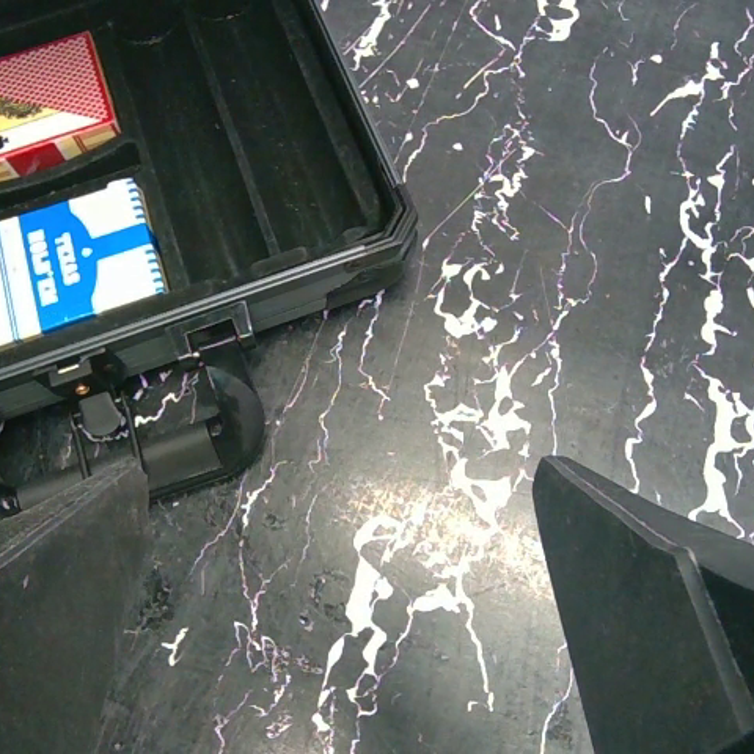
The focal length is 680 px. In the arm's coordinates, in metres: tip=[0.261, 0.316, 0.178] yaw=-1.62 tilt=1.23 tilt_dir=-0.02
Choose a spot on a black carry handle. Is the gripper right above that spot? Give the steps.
Black carry handle: at (200, 454)
Going straight down, the gripper lands at: (371, 555)
Offset right in the picture ≈ -0.073 m
Offset up in the picture ≈ 0.041 m
Picture right, in the arm's axes = (cos(yaw), sin(yaw)) = (cos(-1.62), sin(-1.62)) = (-0.049, -0.999)
Picture up, in the arm's axes = (-sin(yaw), cos(yaw)) = (0.999, -0.049)
Move = offset right * picture right + offset up * picture up = -0.073 * (-0.049, -0.999) + 0.041 * (0.999, -0.049) = (0.045, 0.071) m
Target = tip + move = (0.261, 0.316) + (0.045, 0.071) = (0.306, 0.387) m
Distance to move = sqrt(0.045^2 + 0.071^2) = 0.084 m
Lined up (within 0.02 m)? 0.084 >= 0.02, so no
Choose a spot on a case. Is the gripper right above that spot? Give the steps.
Case: at (245, 148)
Going straight down, the gripper lands at: (371, 555)
Offset right in the picture ≈ -0.060 m
Offset up in the picture ≈ 0.207 m
Picture right, in the arm's axes = (cos(yaw), sin(yaw)) = (cos(-1.62), sin(-1.62)) = (-0.049, -0.999)
Picture up, in the arm's axes = (-sin(yaw), cos(yaw)) = (0.999, -0.049)
Move = offset right * picture right + offset up * picture up = -0.060 * (-0.049, -0.999) + 0.207 * (0.999, -0.049) = (0.210, 0.050) m
Target = tip + move = (0.261, 0.316) + (0.210, 0.050) = (0.471, 0.366) m
Distance to move = sqrt(0.210^2 + 0.050^2) = 0.216 m
Lined up (within 0.02 m)? 0.216 >= 0.02, so no
